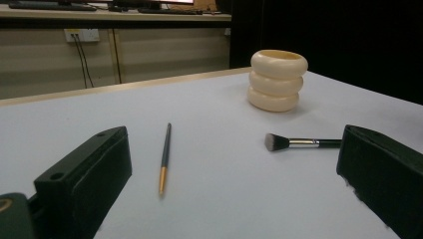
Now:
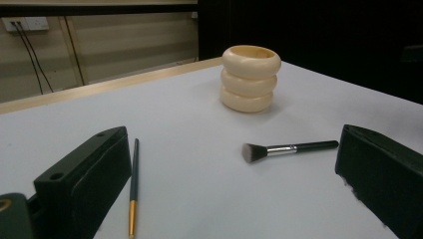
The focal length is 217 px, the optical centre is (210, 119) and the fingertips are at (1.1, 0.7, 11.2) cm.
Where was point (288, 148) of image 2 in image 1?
[311, 142]
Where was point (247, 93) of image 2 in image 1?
[274, 92]
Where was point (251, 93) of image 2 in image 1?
[278, 92]
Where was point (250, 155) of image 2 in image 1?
[273, 144]
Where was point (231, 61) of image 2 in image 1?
[260, 62]
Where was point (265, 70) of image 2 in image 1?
[292, 70]
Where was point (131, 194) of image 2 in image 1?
[163, 161]
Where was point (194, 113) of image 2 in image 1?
[221, 108]
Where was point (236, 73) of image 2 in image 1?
[264, 72]
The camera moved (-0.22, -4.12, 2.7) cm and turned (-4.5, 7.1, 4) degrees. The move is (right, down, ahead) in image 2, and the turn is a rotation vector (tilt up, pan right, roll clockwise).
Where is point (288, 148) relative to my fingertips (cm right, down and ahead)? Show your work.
Match in image 1: (311, 142)
Lens distortion: small
Corrected for the turn = (311, 142) rotated by (4.5, -7.1, -4) degrees = (280, 118)
Parallax in y = 118 - 148 = -30 px
Pixels from centre = 118 - 119 = -1 px
Depth = (focal length * move down - pixels from centre * move ahead) / parallax = (217 * (-4.12) - (-1) * 2.7) / (-30) = (-894.04 - (-2.7)) / (-30) = -891.34 / (-30) = 29.7 cm
Right of the camera: about 10.8 cm
Down from the camera: about 4.1 cm
Offset = (right, down, depth) - fingertips = (10.8, 4.1, 29.7) - (1.1, 0.7, 11.2) = (9.7, 3.4, 18.5) cm
If I closed now, would that point be between the fingertips? no
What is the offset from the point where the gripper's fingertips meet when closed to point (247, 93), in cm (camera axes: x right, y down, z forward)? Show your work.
Match in image 1: (274, 92)
Lens distortion: small
Corrected for the turn = (274, 92) rotated by (4.5, -7.1, -4) degrees = (244, 72)
Parallax in y = 72 - 93 = -21 px
Pixels from centre = 72 - 119 = -47 px
Depth = (focal length * move down - pixels from centre * move ahead) / parallax = (217 * (-4.12) - (-47) * 2.7) / (-21) = (-894.04 - (-126.9)) / (-21) = -767.14 / (-21) = 36.5 cm
Right of the camera = (x - centre x) * depth / focal length = (247 - 210) * 36.5 / 217 = 6.2 cm
Down from the camera = (y - centre y) * depth / focal length = (93 - 119) * 36.5 / 217 = -4.4 cm
Offset = (right, down, depth) - fingertips = (6.2, -4.4, 36.5) - (1.1, 0.7, 11.2) = (5.1, -5.1, 25.3) cm
If I closed now, would that point be between the fingertips? no
